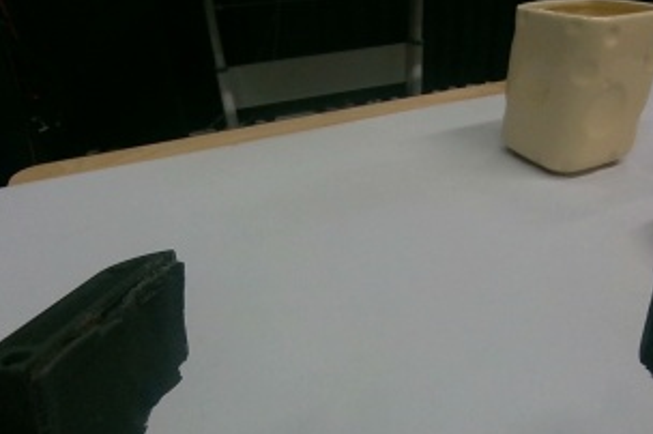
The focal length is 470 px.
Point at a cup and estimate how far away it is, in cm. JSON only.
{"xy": [589, 41], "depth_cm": 29.7}
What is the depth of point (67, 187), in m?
0.370
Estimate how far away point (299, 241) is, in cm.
29.5
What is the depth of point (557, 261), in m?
0.271
